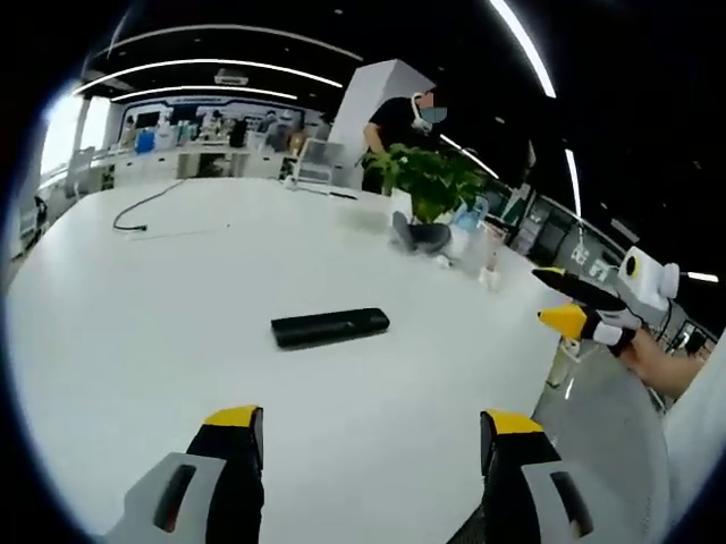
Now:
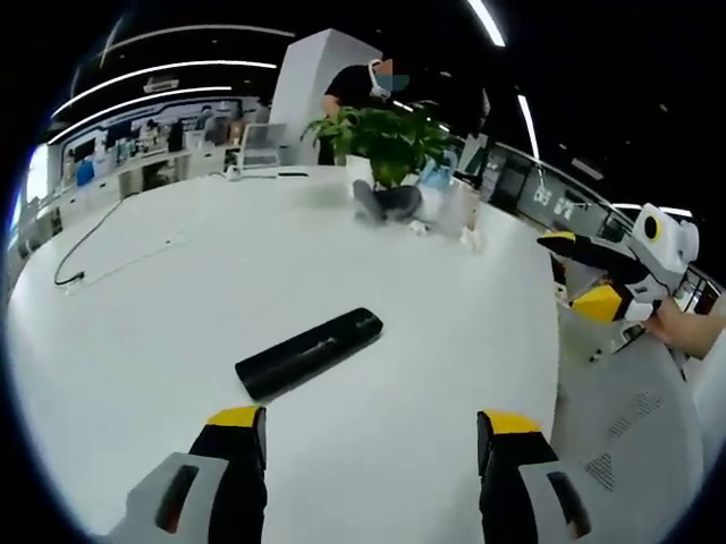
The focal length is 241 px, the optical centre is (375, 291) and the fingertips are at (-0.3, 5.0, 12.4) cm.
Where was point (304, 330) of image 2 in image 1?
[329, 312]
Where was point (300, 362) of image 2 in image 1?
[319, 332]
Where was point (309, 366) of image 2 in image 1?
[325, 336]
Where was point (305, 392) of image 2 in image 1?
[319, 356]
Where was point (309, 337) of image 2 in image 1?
[331, 317]
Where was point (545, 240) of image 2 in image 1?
[538, 272]
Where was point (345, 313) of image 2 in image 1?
[363, 308]
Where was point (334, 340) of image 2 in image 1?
[350, 324]
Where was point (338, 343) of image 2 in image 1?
[353, 327]
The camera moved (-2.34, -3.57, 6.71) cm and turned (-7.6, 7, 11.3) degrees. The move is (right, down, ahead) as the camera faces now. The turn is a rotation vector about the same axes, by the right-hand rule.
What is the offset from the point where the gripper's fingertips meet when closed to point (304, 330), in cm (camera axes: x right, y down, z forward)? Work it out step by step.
Match in image 1: (329, 312)
Lens distortion: small
Without the rotation = (329, 312) rotated by (7.6, -7, -11.3) degrees = (300, 292)
Disparity in y = 292 - 330 = -38 px
Pixels from centre = 292 - 291 = 1 px
Depth = (focal length · move down - pixels from centre · move ahead) / disparity = (241 · (-3.57) - 1 · 6.71) / (-38) = (-860.37 - 6.71) / (-38) = -867.08 / (-38) = 22.8 cm
Right of the camera ≈ -7.0 cm
Down from the camera ≈ 3.8 cm
Offset = (right, down, depth) - fingertips = (-7.0, 3.8, 22.8) - (-0.3, 5.0, 12.4) = (-6.7, -1.2, 10.4) cm
Would closing now pinch that exact spot? no
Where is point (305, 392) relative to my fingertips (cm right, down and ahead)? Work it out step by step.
Match in image 1: (319, 356)
Lens distortion: too large to triangulate
Depth by eye ≈ 18.2 cm
Right of the camera ≈ -5.8 cm
Down from the camera ≈ 8.4 cm
Offset = (right, down, depth) - fingertips = (-5.8, 8.4, 18.2) - (-0.3, 5.0, 12.4) = (-5.5, 3.4, 5.8) cm
Would closing now pinch that exact spot? no
